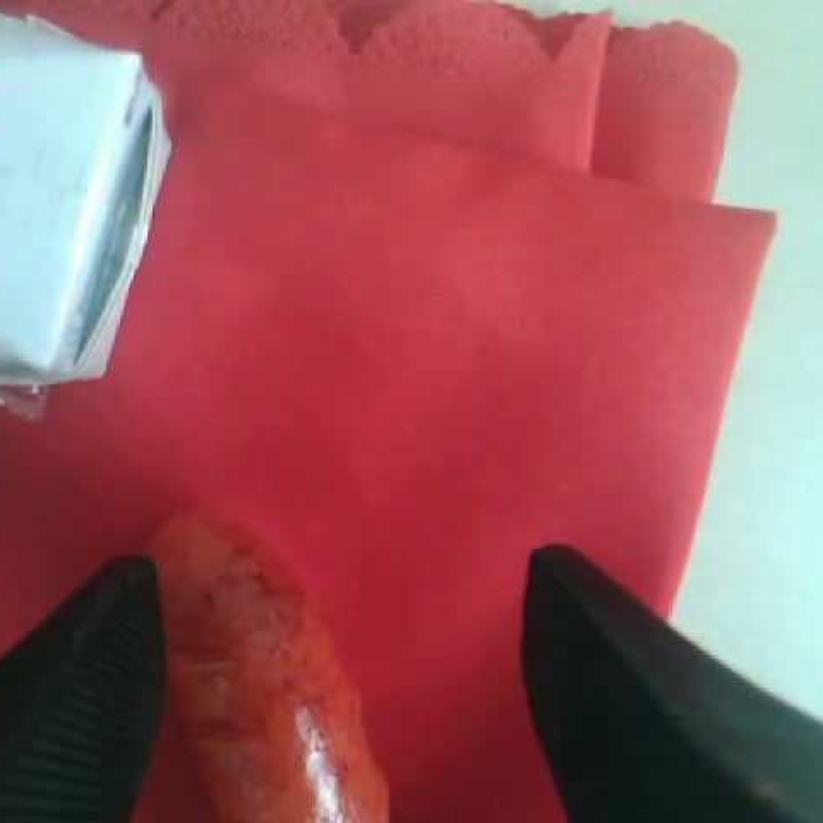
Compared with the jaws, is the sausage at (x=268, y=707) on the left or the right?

For the sausage at (x=268, y=707), it's left.

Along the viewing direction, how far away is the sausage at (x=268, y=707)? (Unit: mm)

130 mm or so.

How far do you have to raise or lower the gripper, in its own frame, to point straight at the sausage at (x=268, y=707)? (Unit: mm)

Move 19 mm down.

